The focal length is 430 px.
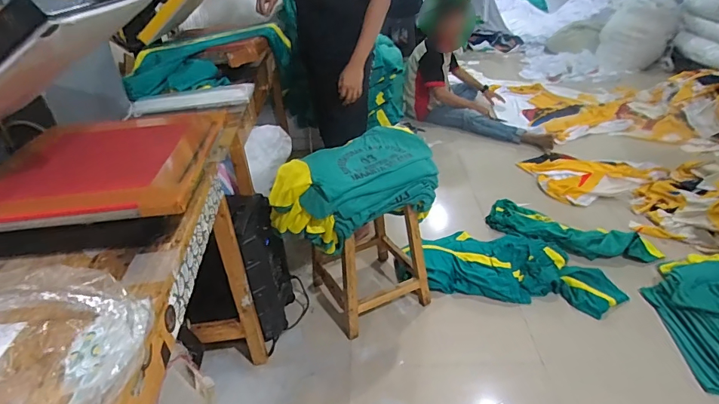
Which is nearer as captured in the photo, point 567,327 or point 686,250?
point 567,327

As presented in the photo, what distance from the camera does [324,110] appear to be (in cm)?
175.4

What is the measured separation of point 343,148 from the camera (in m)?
1.315

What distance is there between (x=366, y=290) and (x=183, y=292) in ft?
3.173

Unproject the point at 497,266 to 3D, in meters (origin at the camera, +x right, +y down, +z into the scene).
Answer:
(0.511, 0.238, 1.596)

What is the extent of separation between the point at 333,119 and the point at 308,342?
0.868 metres

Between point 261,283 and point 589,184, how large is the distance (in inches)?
58.71

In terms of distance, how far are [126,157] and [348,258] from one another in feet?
2.335

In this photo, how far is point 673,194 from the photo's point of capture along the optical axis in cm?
176.9

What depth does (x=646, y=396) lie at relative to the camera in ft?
4.147

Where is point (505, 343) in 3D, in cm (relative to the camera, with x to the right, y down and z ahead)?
(46.8, 45.5, 139.5)

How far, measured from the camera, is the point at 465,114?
244.0 centimetres

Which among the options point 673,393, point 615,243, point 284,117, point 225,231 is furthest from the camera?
point 284,117

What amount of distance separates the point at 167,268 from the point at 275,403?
0.807 metres

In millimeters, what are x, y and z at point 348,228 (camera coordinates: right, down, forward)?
(-30, 72, 1171)

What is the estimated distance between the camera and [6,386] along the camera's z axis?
0.488 meters

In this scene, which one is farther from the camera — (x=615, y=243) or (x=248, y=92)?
(x=615, y=243)

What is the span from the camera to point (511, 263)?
160.1cm

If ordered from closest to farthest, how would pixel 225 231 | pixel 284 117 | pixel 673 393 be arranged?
pixel 225 231
pixel 673 393
pixel 284 117

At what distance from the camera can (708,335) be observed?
1296 mm

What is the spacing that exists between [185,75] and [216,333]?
0.797 metres

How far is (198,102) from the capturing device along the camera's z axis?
1.243m

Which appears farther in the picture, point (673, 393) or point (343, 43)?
point (343, 43)
